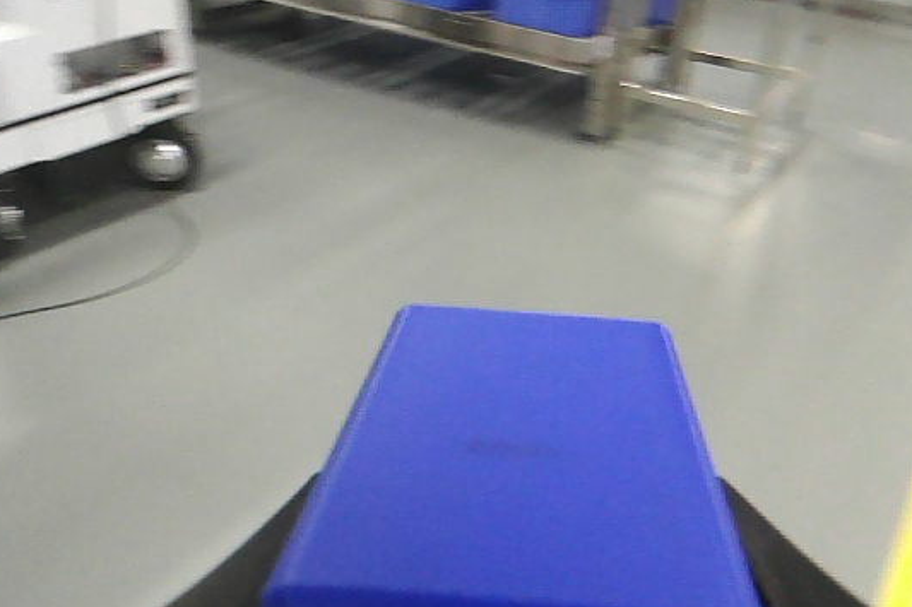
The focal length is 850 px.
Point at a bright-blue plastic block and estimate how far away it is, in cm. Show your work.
Position in the image: (512, 582)
Opposite edges: (295, 532), (737, 537)
Size in the image = √((737 − 295)² + (537 − 532)²) = 442 px
Physical size ≈ 4.5 cm
Distance = focal length × physical size / size in the image = 850 × 4.5 / 442 = 8.7 cm
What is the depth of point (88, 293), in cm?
196.8
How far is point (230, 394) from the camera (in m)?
1.71
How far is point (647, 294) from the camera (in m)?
2.13
